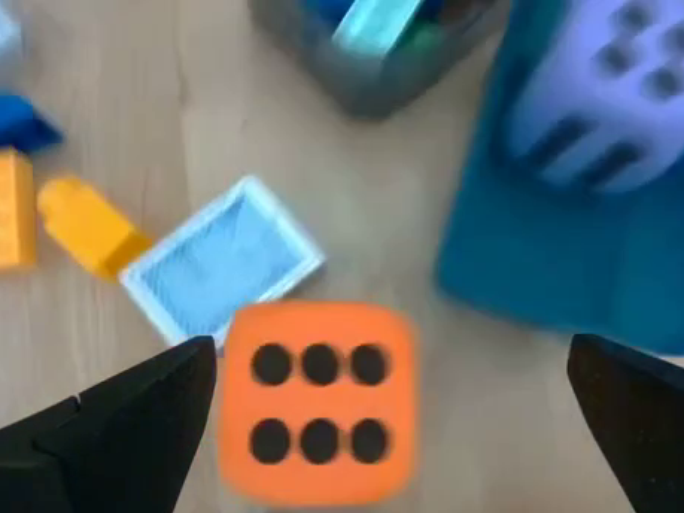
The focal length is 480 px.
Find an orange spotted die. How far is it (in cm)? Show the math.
Position in the image: (318, 381)
Endpoints: (317, 303), (317, 504)
Size in pixels = 504 − 303 = 201 px
Real size ≈ 7.7 cm
Depth = focal length × real size / size in pixels = 480 × 7.7 / 201 = 18.4 cm
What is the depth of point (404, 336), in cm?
20.0
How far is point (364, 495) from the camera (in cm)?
18.5
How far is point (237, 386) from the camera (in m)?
0.19
